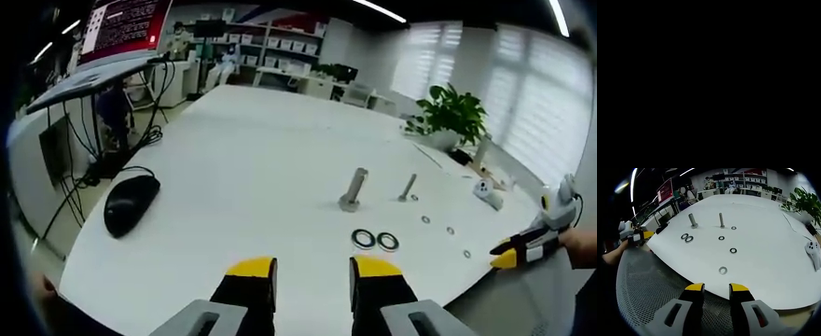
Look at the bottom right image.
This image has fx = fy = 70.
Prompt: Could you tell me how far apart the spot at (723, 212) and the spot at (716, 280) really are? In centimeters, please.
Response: 34.7

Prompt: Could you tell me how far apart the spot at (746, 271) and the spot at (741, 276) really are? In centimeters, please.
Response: 1.9

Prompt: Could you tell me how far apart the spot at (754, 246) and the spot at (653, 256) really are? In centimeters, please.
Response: 39.3

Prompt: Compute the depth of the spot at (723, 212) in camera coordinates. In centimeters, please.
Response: 36.0

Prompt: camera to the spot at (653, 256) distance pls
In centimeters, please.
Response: 25.4

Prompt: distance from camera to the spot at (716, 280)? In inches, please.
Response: 5.9

